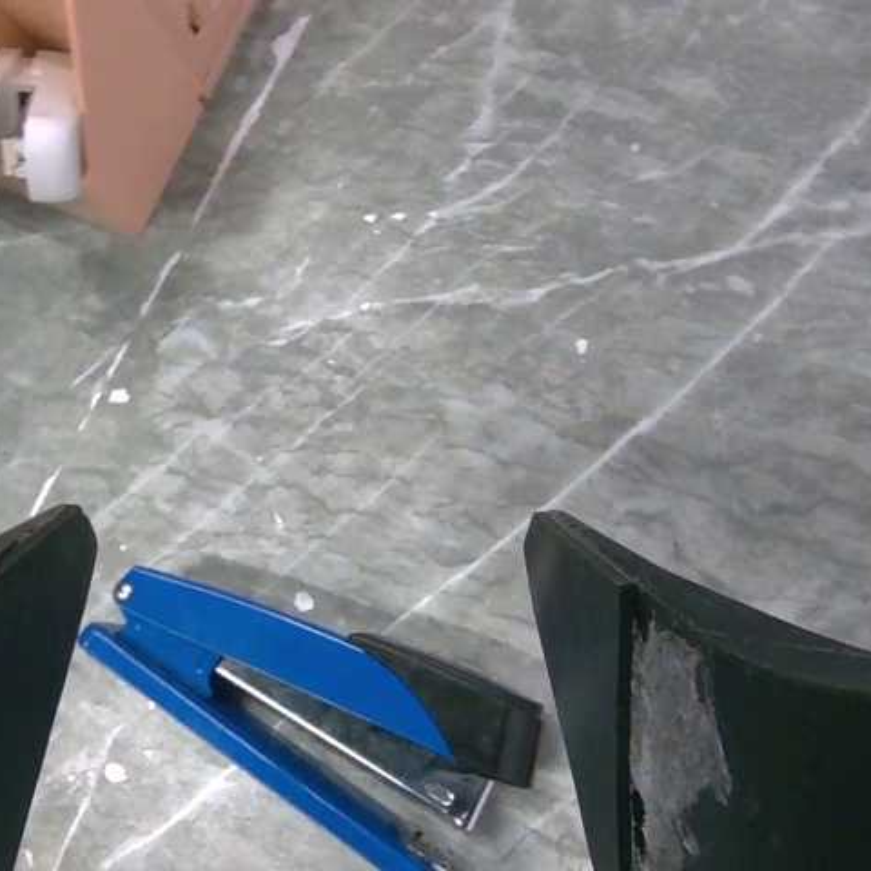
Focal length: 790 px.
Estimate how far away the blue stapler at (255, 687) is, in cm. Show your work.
True span: about 13.0 cm
Edges: (124, 624), (485, 798)
Apparent span = sqrt((485 - 124)^2 + (798 - 624)^2) = 401 px
Depth = focal length * true span / apparent span = 790 * 13.0 / 401 = 25.6 cm
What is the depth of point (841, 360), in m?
0.247
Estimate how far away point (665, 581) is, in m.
0.102
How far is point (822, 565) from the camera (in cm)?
23.7
